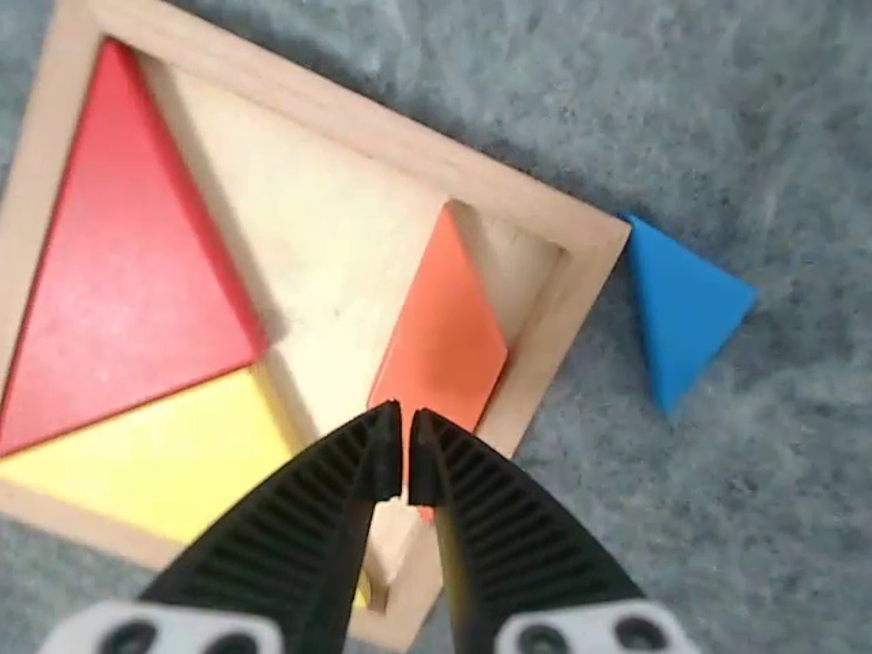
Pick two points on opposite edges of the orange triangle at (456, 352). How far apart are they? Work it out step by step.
Actual size ≈ 2.6 cm
Endpoints: (395, 328), (500, 370)
Size in the image = √((500 − 395)² + (370 − 328)²) = 113 px
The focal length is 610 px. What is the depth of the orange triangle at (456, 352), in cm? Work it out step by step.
Depth = focal length × actual size ÷ size in the image = 610 × 2.6 ÷ 113 = 14.0 cm
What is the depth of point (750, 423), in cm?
15.3
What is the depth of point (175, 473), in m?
0.14
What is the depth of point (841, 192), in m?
0.14
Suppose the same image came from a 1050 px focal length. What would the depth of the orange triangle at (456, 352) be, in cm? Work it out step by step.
Depth = focal length × actual size ÷ size in the image = 1050 × 2.6 ÷ 113 = 24.2 cm
